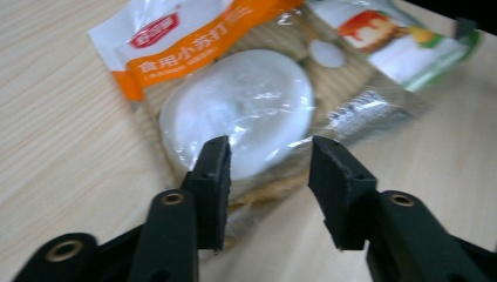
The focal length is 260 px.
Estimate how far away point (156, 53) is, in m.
0.195
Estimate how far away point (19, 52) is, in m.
0.198
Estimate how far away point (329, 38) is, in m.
0.168
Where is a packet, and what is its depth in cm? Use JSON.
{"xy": [216, 67], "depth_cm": 17.3}
